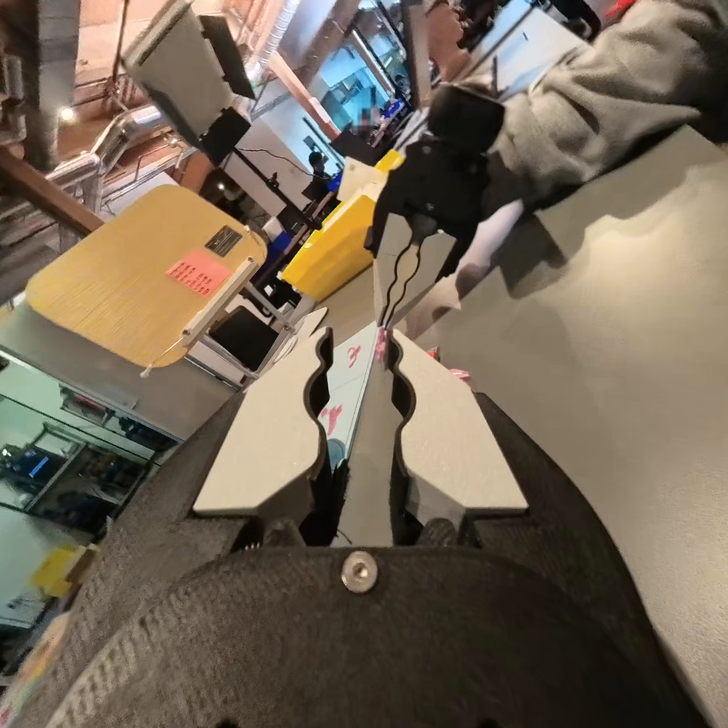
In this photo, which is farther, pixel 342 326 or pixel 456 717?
pixel 342 326

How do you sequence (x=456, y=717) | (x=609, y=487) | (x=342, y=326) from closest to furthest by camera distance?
(x=456, y=717) → (x=609, y=487) → (x=342, y=326)

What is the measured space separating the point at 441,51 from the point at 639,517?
2312mm

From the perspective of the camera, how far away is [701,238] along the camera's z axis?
0.16 m

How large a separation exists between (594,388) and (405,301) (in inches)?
6.67

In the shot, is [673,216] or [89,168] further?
[89,168]

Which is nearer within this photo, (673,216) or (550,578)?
(550,578)

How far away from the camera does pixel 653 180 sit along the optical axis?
0.679ft

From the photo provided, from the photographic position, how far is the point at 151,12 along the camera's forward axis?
3.49 m

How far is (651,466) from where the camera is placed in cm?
11.8

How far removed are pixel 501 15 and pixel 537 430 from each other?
2682 mm

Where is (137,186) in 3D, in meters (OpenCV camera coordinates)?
(-3.500, -2.743, 4.727)

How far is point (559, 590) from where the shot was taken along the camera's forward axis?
51mm

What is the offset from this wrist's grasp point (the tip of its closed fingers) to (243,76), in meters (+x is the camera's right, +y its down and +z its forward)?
(-0.328, -0.771, 0.681)

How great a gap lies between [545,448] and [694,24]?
288 millimetres

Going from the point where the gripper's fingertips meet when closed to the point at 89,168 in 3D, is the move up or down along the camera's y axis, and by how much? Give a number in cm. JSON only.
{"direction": "up", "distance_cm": 182.4}

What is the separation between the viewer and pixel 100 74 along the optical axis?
3.15 meters

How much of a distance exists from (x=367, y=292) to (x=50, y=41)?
3189 millimetres

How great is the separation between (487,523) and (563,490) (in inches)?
0.81

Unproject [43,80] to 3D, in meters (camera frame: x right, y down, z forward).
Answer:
(-2.220, -1.960, 2.112)

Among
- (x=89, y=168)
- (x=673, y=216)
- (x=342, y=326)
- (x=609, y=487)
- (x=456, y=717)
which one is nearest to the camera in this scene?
(x=456, y=717)

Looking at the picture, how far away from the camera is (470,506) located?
0.210 ft

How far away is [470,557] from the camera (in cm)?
5.2

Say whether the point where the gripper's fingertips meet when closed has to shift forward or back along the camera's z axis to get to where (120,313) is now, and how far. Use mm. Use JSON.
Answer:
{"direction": "forward", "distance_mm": 336}

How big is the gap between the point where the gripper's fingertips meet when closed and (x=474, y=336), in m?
0.12

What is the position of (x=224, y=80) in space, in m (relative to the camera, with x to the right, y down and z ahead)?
(-0.394, -0.798, 0.861)

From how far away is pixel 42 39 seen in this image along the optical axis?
75.91 inches
